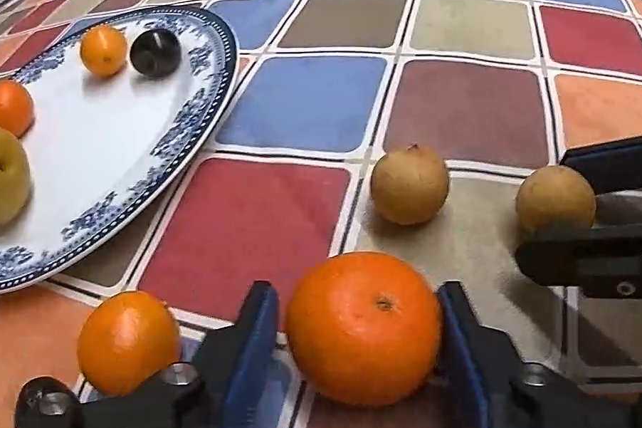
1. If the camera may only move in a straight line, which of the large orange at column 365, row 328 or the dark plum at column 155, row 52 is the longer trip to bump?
the dark plum
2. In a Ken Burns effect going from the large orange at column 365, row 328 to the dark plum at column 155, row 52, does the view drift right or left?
left
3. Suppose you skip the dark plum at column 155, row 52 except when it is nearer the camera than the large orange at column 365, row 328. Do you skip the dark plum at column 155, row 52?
yes
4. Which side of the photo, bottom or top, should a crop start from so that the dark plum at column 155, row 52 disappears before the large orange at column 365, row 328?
top
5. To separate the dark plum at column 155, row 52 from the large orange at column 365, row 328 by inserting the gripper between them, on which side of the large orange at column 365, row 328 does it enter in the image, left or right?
left
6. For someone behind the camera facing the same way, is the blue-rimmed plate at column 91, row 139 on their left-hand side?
yes
